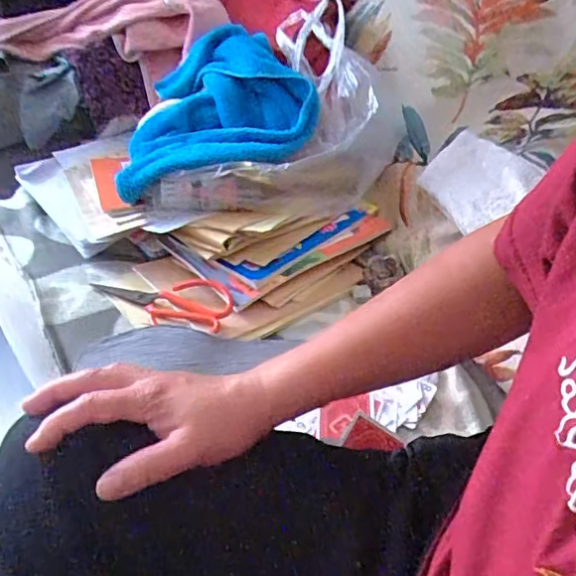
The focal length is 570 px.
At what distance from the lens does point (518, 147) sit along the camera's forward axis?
0.711 meters

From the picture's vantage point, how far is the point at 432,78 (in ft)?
2.573

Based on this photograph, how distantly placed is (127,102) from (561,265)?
2.532 ft

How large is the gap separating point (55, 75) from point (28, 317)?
1.375ft

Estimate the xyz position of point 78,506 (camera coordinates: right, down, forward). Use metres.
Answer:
(-0.140, 0.147, 0.383)

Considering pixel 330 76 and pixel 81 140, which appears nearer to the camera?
pixel 330 76

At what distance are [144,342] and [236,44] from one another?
0.438m

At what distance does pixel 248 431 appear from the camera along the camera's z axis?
1.215ft

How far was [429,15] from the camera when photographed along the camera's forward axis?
31.90 inches

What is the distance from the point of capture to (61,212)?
0.768 metres

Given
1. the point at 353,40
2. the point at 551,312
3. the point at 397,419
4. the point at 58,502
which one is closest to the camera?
the point at 551,312

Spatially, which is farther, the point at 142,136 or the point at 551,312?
the point at 142,136

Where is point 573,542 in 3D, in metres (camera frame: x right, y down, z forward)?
(0.089, 0.080, 0.179)

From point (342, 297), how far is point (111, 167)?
0.402 meters

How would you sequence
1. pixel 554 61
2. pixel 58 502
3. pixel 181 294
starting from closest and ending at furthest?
1. pixel 58 502
2. pixel 181 294
3. pixel 554 61

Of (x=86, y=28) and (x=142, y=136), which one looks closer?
(x=142, y=136)

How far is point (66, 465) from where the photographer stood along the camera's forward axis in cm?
38.3

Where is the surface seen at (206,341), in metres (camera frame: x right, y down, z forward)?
(-0.087, 0.056, 0.606)

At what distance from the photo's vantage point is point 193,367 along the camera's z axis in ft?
1.915

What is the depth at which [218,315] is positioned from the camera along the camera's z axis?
24.95 inches

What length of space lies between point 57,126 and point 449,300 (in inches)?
28.68

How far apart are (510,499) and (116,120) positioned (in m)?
0.819

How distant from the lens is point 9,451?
1.249 feet
